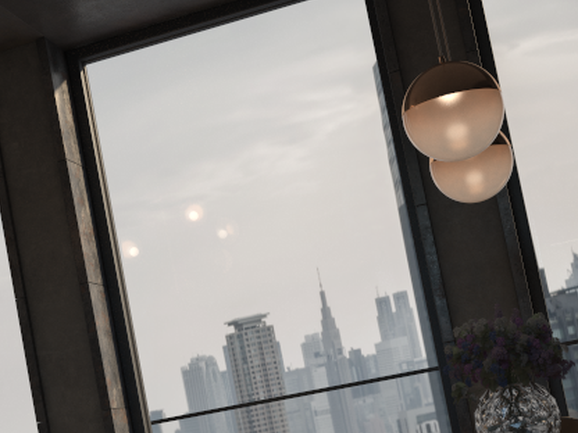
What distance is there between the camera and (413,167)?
17.8 feet

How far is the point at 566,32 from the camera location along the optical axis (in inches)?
224

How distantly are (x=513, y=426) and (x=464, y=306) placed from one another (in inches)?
85.6

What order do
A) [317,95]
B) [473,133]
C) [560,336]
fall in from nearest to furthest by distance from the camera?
[473,133], [560,336], [317,95]

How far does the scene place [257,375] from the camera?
5751mm

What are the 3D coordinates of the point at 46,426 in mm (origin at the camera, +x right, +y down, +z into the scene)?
(-1132, 982, 5620)

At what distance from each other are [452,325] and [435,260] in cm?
29

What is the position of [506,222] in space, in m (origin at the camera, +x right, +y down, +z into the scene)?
(0.90, 0.04, 5.32)

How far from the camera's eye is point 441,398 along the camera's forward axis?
5571 mm

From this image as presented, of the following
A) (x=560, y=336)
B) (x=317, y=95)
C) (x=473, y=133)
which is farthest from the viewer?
(x=317, y=95)

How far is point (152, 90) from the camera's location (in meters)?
6.05

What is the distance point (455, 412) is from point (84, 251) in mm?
1848

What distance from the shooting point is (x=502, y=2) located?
5.76m

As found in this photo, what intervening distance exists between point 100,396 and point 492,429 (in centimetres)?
277

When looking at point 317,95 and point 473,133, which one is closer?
point 473,133

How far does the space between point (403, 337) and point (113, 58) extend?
198 cm

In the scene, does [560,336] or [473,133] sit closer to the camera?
[473,133]

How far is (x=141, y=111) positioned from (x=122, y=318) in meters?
1.02

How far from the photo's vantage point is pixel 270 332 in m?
5.77

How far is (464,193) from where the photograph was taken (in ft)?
12.1

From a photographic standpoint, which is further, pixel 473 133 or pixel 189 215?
pixel 189 215

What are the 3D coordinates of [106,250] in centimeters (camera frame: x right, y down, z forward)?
(-89, 16, 594)

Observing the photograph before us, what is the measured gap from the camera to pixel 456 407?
5258 mm
